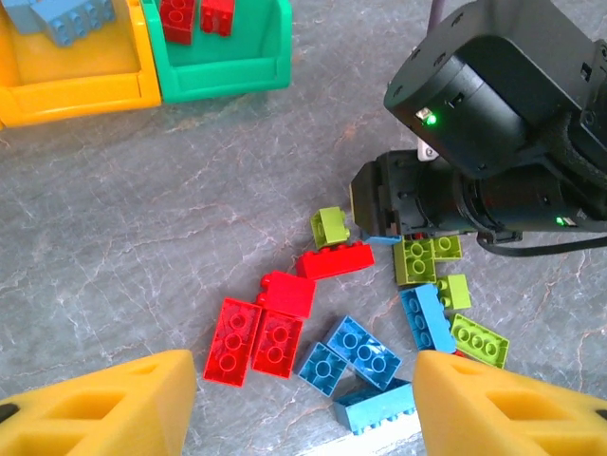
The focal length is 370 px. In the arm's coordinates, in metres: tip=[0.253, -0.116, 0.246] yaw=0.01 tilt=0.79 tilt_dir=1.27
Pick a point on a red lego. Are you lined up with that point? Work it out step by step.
Red lego: at (226, 366)
Spot straight below the gripper: (227, 349)
Error right in the picture: about 0.000 m
Error up in the picture: about -0.013 m
Picture right, in the arm's axes = (cos(yaw), sin(yaw)) = (cos(0.01), sin(0.01)) = (1.000, 0.010)
Picture up, in the arm's axes = (-sin(yaw), cos(yaw)) = (-0.010, 1.000)
Move = error right * picture right + error up * picture up = 0.000 * (1.000, 0.010) + (-0.013) * (-0.010, 1.000) = (0.000, -0.013) m
Goal = tip + move = (0.253, -0.116) + (0.000, -0.013) = (0.253, -0.129) m
Length of the move = sqrt(0.000^2 + (-0.013)^2) = 0.013 m
Lined up (within 0.02 m)? 0.013 < 0.02, so yes
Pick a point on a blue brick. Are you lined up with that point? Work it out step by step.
Blue brick: at (348, 339)
Spot straight below the gripper: (227, 349)
Error right in the picture: about 0.104 m
Error up in the picture: about 0.006 m
Picture right, in the arm's axes = (cos(yaw), sin(yaw)) = (cos(0.01), sin(0.01)) = (1.000, 0.010)
Picture up, in the arm's axes = (-sin(yaw), cos(yaw)) = (-0.010, 1.000)
Move = error right * picture right + error up * picture up = 0.104 * (1.000, 0.010) + 0.006 * (-0.010, 1.000) = (0.104, 0.007) m
Goal = tip + move = (0.253, -0.116) + (0.104, 0.007) = (0.357, -0.109) m
Length of the move = sqrt(0.104^2 + 0.007^2) = 0.104 m
Lined up (within 0.02 m)? 0.104 >= 0.02, so no
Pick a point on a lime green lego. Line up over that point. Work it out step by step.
Lime green lego: at (453, 294)
Spot straight below the gripper: (227, 349)
Error right in the picture: about 0.203 m
Error up in the picture: about 0.045 m
Picture right, in the arm's axes = (cos(yaw), sin(yaw)) = (cos(0.01), sin(0.01)) = (1.000, 0.010)
Picture up, in the arm's axes = (-sin(yaw), cos(yaw)) = (-0.010, 1.000)
Move = error right * picture right + error up * picture up = 0.203 * (1.000, 0.010) + 0.045 * (-0.010, 1.000) = (0.203, 0.047) m
Goal = tip + move = (0.253, -0.116) + (0.203, 0.047) = (0.456, -0.069) m
Length of the move = sqrt(0.203^2 + 0.047^2) = 0.208 m
Lined up already (within 0.02 m)? 0.208 >= 0.02, so no
